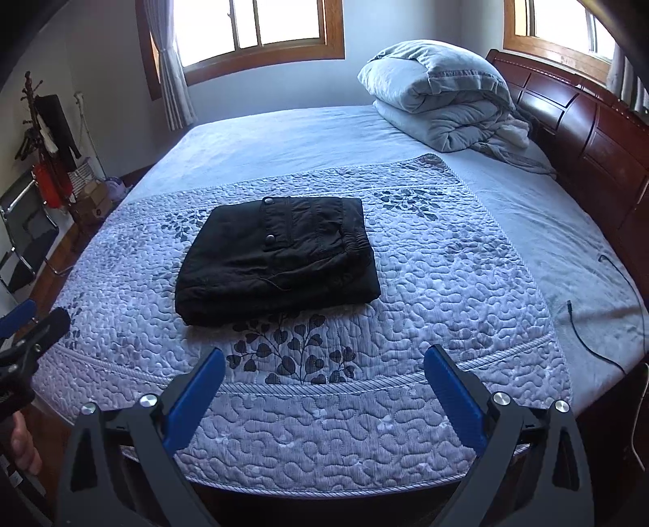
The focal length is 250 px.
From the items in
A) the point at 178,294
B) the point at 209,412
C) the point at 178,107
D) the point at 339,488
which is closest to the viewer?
the point at 339,488

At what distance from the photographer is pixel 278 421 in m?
0.293

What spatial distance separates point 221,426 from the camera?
284mm

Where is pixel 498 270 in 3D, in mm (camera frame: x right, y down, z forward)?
(356, -10, 418)

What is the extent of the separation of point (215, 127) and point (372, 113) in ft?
3.191

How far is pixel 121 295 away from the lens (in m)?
0.440

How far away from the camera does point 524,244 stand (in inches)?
18.34

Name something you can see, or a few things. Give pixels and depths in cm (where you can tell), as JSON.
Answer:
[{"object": "black cable", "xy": [579, 334]}, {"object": "quilted bedspread", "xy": [446, 283], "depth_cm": 41.1}]

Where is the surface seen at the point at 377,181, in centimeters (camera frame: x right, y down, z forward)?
(15.6, -27.4, 68.3)

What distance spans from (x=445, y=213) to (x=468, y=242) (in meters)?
0.109

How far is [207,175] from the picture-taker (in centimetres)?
83.7

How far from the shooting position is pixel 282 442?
272 millimetres

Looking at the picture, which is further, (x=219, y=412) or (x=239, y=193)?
(x=239, y=193)

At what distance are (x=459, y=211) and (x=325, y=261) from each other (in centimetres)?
42.3

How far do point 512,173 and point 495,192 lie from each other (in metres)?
0.257

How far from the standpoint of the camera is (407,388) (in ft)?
1.032

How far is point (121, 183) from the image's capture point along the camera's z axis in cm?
200.2

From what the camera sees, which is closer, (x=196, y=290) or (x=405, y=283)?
(x=196, y=290)
